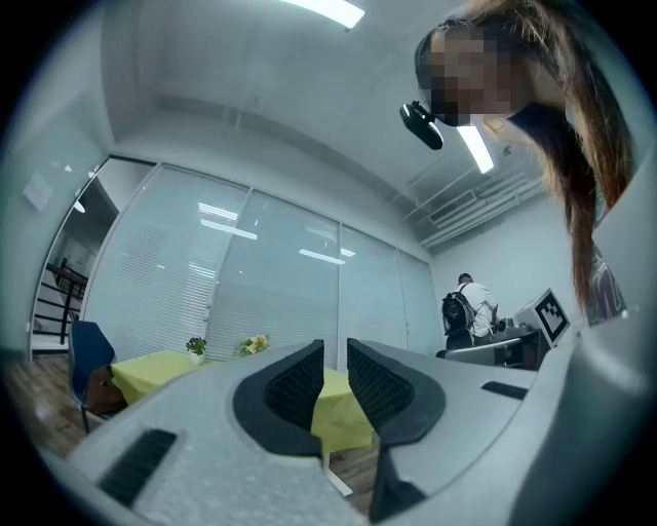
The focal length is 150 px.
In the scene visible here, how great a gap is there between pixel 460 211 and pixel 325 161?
8.085ft

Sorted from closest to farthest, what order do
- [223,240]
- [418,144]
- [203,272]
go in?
1. [203,272]
2. [223,240]
3. [418,144]

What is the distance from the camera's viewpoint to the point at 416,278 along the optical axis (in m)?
2.438

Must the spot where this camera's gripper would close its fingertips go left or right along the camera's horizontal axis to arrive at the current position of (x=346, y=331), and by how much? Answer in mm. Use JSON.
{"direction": "right", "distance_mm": 108}

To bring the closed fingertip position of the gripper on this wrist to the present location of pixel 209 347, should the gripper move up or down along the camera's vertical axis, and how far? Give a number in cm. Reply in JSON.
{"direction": "down", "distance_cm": 53.1}

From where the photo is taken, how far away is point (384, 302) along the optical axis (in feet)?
6.025

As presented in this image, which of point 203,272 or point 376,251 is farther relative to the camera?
point 376,251

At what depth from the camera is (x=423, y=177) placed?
2.192 metres

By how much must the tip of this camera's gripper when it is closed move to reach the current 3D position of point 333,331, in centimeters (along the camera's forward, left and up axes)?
(125.0, 2.1, -57.5)

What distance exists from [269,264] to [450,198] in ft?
10.640

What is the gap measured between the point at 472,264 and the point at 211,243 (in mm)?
3666

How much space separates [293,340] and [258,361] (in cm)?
125.2

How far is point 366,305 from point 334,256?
0.659 m

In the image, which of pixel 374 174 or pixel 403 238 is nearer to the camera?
pixel 374 174

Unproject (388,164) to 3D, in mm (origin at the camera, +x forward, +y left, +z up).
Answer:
(2130, -849, 1549)

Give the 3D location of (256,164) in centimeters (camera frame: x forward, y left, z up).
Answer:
(153.3, 92.2, 115.9)

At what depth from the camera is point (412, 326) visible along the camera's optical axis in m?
1.975

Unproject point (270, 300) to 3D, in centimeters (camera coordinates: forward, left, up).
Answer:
(117.9, 51.6, -30.1)

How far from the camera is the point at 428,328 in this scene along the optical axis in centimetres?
218.0

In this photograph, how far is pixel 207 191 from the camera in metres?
1.163

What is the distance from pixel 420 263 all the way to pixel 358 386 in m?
3.084

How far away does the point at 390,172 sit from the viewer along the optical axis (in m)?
2.229

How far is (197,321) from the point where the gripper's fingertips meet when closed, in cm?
125.1

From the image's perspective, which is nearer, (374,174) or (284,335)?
(284,335)

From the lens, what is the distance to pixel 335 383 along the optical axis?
2.401 feet

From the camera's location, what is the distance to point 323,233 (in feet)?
5.637

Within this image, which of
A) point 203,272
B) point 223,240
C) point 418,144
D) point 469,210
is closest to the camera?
point 203,272
